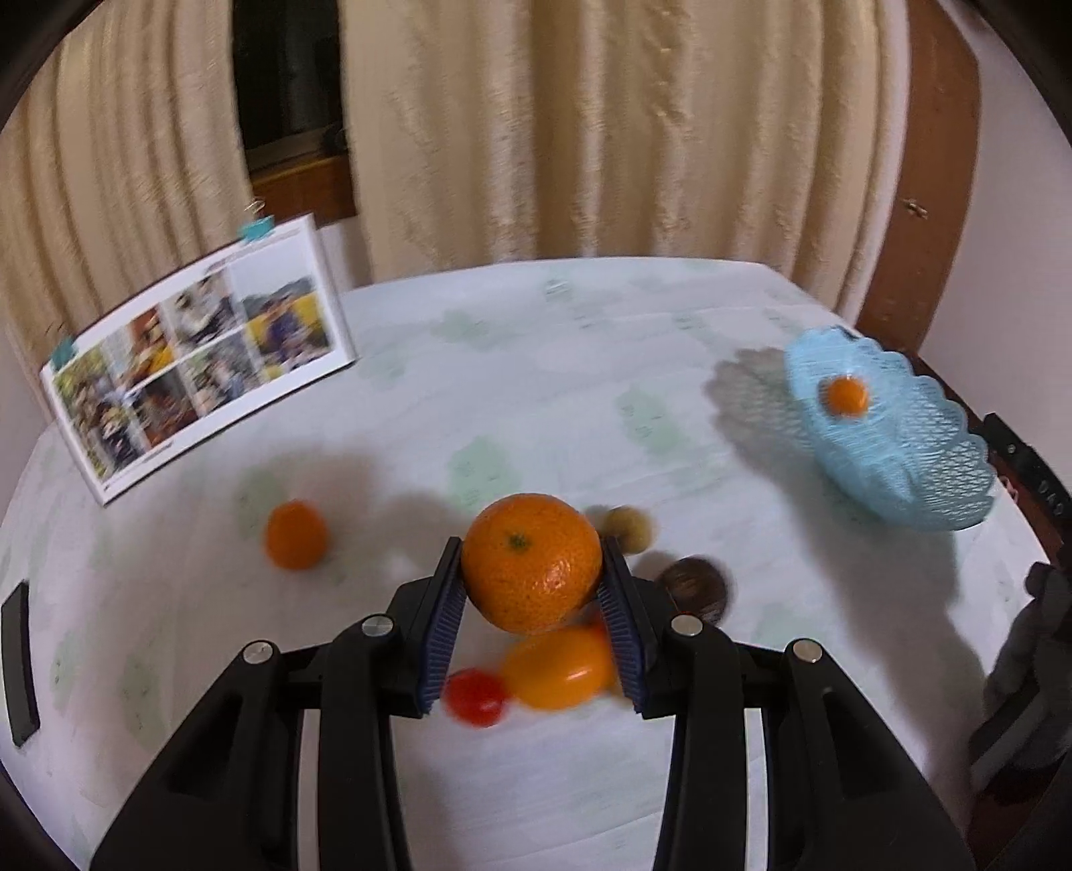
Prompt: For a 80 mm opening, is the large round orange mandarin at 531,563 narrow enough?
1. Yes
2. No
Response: 1.

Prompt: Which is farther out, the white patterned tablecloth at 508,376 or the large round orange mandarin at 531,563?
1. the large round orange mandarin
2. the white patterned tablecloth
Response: 2.

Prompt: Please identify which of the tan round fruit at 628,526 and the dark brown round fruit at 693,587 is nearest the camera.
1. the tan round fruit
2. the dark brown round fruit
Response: 2.

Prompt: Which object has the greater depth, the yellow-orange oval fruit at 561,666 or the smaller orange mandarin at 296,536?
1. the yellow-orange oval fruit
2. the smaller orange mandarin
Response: 2.

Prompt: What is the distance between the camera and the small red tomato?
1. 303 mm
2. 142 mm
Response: 2.

